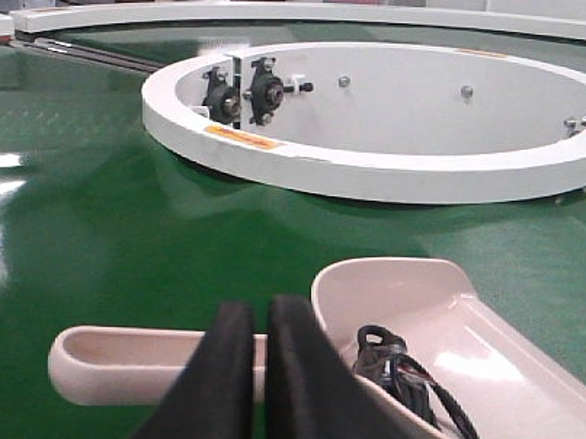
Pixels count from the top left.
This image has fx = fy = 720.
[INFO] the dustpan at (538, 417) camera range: 39.0cm
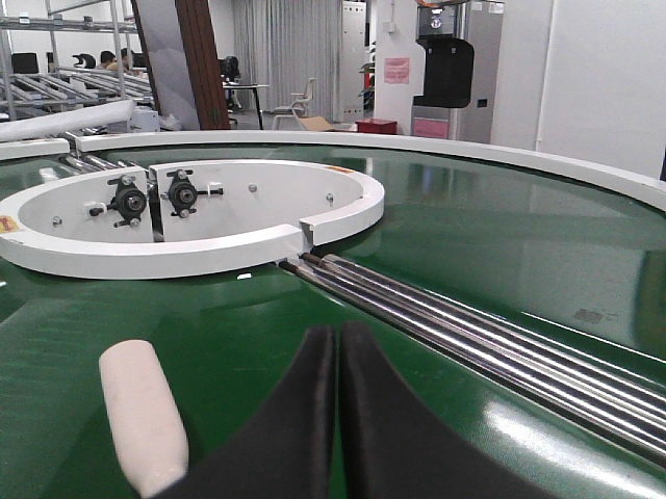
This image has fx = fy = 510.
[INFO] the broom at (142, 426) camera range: 30.5cm
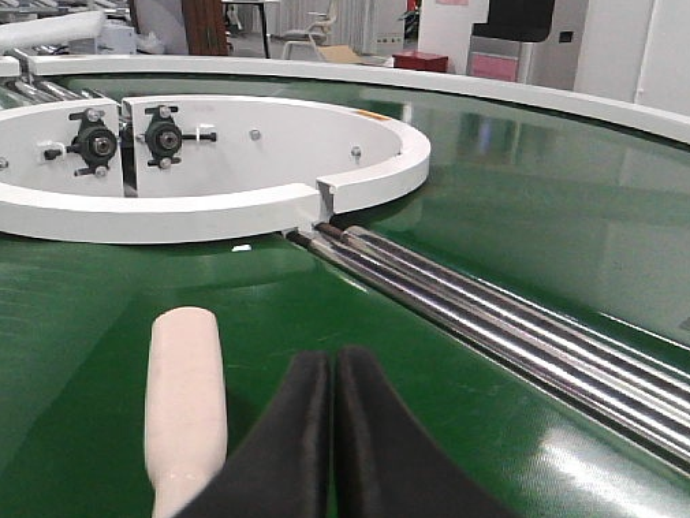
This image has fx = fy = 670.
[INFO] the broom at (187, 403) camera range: 32.6cm
